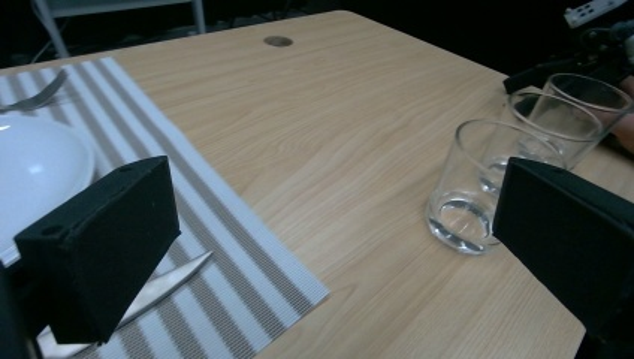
Q1. Pixel column 186, row 93 — depth in cm? Answer in a sentence.
A1. Relative to the camera, pixel column 186, row 93 sits at a depth of 39.9 centimeters.

Q2. Assess if pixel column 331, row 102 is at a larger distance from the camera than pixel column 501, row 307.
A2. yes

Q3. I'd like the distance from the camera to pixel column 284, row 331. [cm] Answer in a sentence.
A3. Pixel column 284, row 331 has a depth from the camera of 20.2 centimeters.

Q4. Please identify which of pixel column 193, row 314 and pixel column 178, row 141 is nearest the camera. Answer in a sentence.
A4. Comparing pixel column 193, row 314 and pixel column 178, row 141, the smaller distance from the camera belongs to pixel column 193, row 314.

Q5. How far from the camera would you say pixel column 71, row 136 is in cm? Answer in a sentence.
A5. The distance between the lens and pixel column 71, row 136 is 29.1 centimeters.

Q6. Find the distance between pixel column 501, row 307 and pixel column 331, row 102. [cm] Answer in a sentence.
A6. In the real scene, pixel column 501, row 307 and pixel column 331, row 102 are separated by 28.7 centimeters, point to point.

Q7. Length of the straight line joining pixel column 284, row 331 and pixel column 178, row 141 in cm? Answer in a sentence.
A7. Pixel column 178, row 141 lies at a distance from pixel column 284, row 331 of about 21.9 centimeters.

